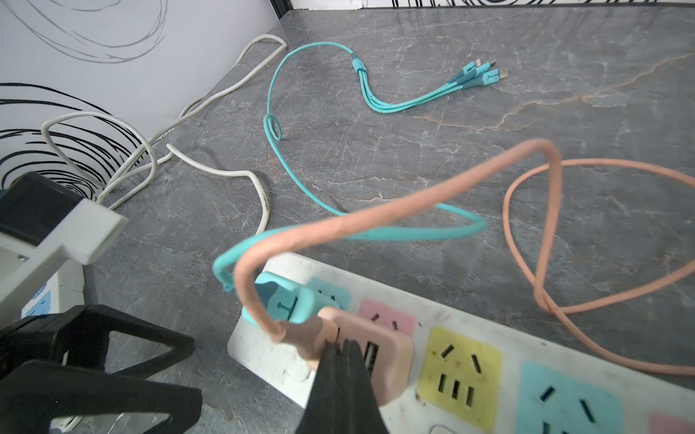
Question: For this image, determine the depth of the surface at (x=118, y=119). Use centimetres.
Answer: 42.5 cm

Question: Measure the surface at (x=118, y=119) to the surface at (x=384, y=64), straight line. Use centimetres.
Answer: 46.1 cm

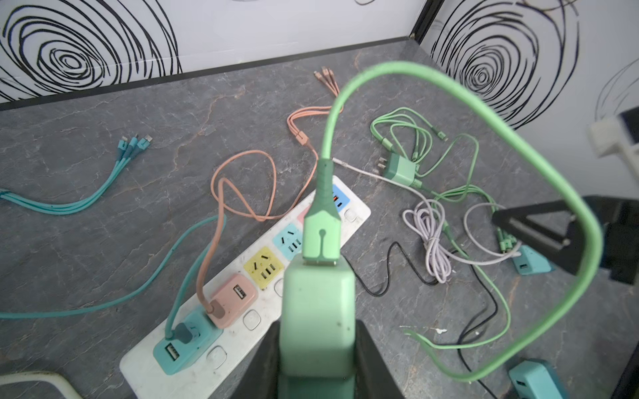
Question: For this image, determine the depth of the surface at (x=386, y=19). Use centimetres.
Answer: 55.8 cm

Question: Measure the surface at (x=527, y=128) to the surface at (x=418, y=131), straight line. Use centimetres.
Answer: 28.6 cm

